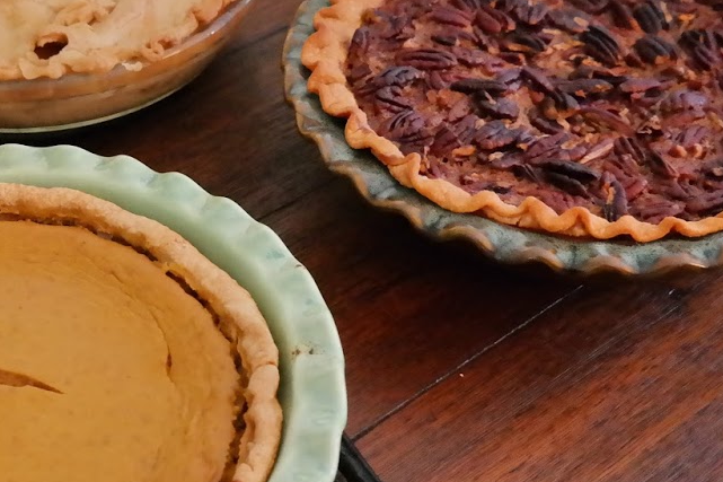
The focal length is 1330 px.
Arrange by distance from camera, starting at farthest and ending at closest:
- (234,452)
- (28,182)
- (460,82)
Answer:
(460,82)
(28,182)
(234,452)

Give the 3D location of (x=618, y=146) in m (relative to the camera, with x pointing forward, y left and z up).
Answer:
(0.85, -0.16, 0.06)

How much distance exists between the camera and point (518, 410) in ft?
2.53

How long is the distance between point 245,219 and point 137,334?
89mm

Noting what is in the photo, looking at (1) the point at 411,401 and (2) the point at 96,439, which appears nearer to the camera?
(2) the point at 96,439

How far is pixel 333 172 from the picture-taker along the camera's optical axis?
2.65 feet

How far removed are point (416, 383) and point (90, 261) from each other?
0.21 meters

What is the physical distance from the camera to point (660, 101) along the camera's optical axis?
2.90 feet

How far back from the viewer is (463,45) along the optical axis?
916mm

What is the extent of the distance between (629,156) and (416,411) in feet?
0.70

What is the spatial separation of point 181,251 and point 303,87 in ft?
0.61

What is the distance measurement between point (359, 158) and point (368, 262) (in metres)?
0.08

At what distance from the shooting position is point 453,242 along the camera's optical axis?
0.77m

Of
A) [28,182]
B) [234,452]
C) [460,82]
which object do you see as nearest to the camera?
[234,452]

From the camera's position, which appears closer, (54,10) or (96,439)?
(96,439)

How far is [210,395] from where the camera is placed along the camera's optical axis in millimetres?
643

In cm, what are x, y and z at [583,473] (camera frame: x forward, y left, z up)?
(74, -12, -12)

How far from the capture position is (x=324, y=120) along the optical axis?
0.82m

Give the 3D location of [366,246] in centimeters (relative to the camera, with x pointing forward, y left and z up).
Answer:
(86, 0, 0)

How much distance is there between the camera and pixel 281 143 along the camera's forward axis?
923mm

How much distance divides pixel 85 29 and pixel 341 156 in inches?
8.3

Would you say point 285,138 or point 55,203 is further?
point 285,138

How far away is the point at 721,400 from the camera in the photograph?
2.58ft
